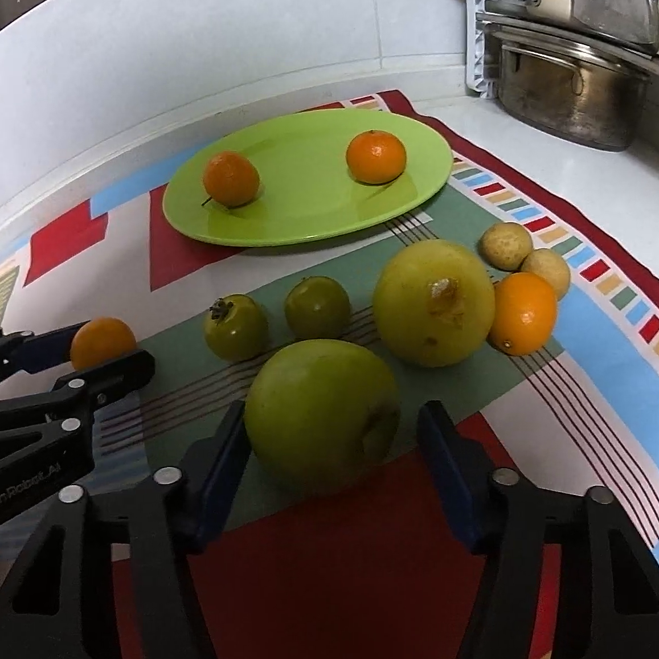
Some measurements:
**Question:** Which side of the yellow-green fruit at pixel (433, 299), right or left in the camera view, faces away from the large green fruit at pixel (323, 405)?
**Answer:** right

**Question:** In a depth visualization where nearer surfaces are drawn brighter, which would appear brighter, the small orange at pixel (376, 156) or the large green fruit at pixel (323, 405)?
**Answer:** the large green fruit

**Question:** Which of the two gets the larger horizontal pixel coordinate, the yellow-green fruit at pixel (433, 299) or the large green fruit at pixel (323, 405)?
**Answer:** the yellow-green fruit

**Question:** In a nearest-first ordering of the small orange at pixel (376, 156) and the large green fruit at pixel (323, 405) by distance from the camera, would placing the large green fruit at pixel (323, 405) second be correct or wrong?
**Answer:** wrong

